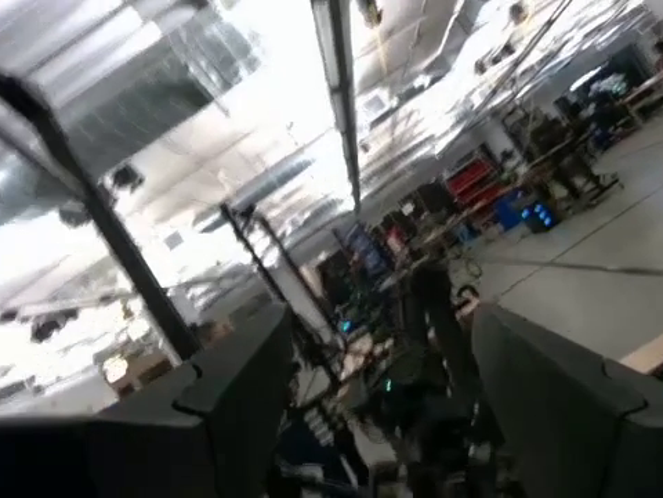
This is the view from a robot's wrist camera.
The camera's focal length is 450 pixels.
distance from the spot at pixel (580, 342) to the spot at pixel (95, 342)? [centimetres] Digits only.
437
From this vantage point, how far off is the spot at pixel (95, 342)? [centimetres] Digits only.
461
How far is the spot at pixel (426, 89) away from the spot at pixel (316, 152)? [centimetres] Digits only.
141
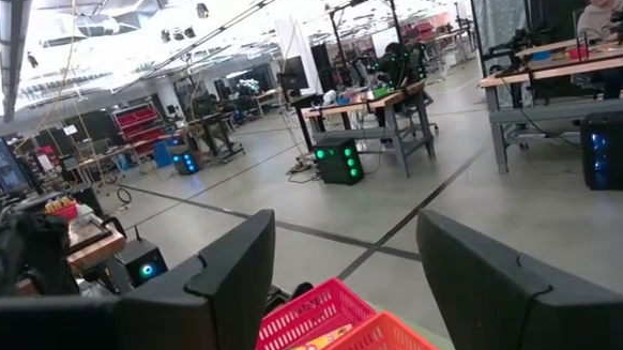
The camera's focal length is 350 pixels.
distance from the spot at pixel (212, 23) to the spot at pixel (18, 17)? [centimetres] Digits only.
304
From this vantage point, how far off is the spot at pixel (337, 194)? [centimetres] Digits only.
358
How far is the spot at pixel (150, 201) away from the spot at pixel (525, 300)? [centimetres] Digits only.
564
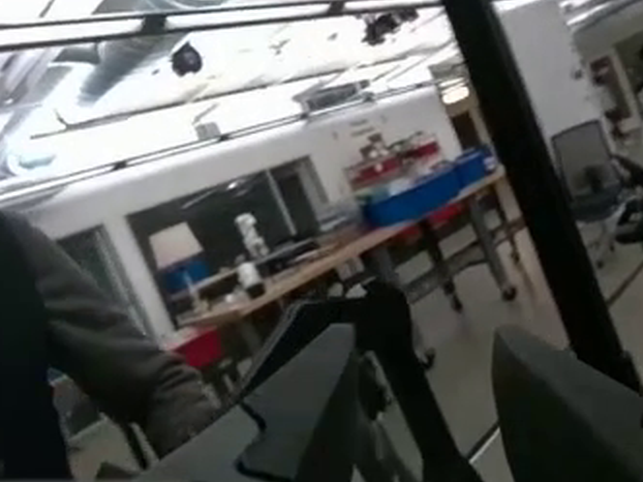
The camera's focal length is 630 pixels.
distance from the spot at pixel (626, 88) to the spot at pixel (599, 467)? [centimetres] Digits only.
531
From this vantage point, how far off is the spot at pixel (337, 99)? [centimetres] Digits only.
532
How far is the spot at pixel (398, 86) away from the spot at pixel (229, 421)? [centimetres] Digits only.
557
